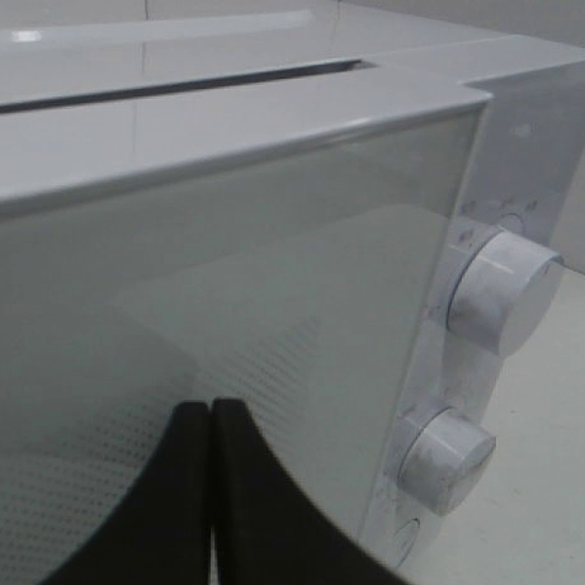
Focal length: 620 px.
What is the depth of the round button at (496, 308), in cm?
21.9
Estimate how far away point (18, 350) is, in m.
0.095
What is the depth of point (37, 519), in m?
0.112
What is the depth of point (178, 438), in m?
0.100
